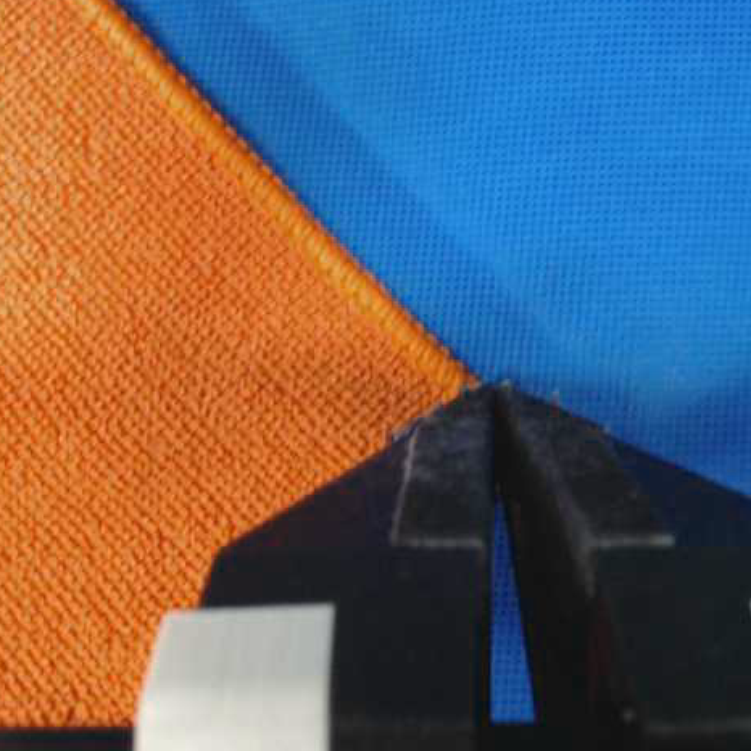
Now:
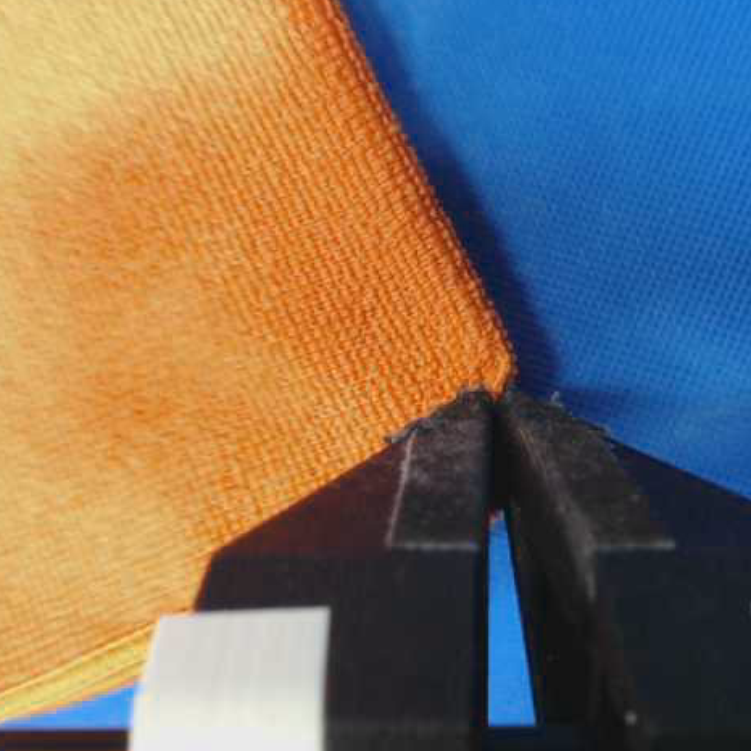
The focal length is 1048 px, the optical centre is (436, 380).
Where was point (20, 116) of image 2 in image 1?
out of view
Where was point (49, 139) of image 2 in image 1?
out of view
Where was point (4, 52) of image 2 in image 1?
out of view
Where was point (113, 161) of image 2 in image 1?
out of view
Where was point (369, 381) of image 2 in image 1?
out of view
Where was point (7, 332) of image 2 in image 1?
out of view
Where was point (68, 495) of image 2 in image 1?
out of view
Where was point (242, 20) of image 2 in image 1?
out of view
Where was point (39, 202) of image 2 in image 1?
out of view
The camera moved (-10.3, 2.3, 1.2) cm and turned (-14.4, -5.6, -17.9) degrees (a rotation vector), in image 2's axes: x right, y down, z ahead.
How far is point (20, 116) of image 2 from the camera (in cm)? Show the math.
Same point in image 1: out of view, so can't triangulate
Depth ≈ 17.7 cm
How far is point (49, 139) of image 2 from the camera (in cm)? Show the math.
Same point in image 1: out of view, so can't triangulate
Depth ≈ 17.6 cm
